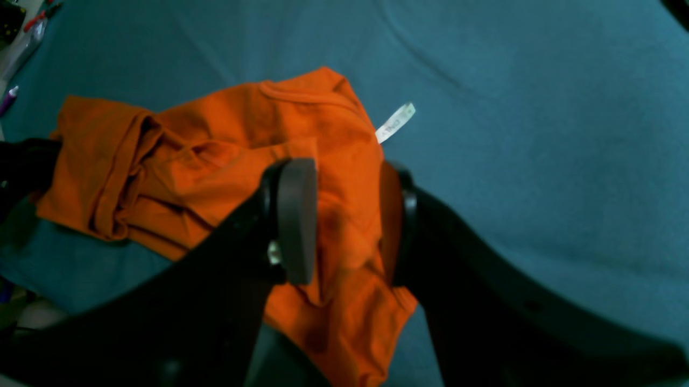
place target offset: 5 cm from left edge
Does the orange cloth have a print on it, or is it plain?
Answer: plain, no print
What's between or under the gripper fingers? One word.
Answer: cloth
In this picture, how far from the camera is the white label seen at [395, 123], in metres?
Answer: 0.205 m
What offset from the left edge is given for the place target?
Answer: 5 cm
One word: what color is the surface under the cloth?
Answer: blue
